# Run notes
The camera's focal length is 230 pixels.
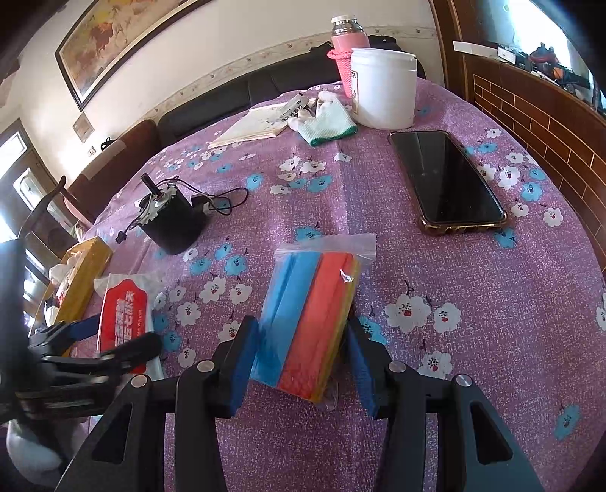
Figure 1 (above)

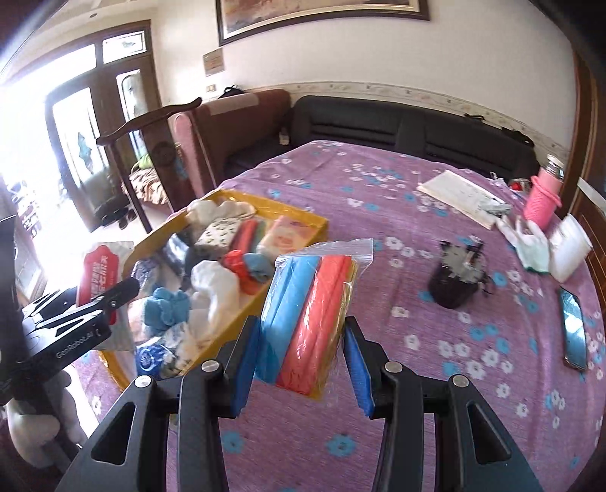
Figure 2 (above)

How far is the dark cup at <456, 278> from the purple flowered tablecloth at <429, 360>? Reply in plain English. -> approx 0.092m
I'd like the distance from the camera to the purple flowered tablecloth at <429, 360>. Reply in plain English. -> 0.196m from the camera.
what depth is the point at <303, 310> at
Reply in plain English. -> Close to 0.118m.
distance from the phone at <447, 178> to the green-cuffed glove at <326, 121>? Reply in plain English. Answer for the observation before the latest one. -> About 0.167m.
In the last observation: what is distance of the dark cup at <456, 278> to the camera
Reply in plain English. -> Its depth is about 0.209m.
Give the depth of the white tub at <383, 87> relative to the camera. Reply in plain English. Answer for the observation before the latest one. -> Roughly 0.199m.
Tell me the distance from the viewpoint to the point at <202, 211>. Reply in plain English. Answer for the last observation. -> Close to 0.347m.
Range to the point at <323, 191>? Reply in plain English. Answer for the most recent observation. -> Roughly 0.451m from the viewpoint.
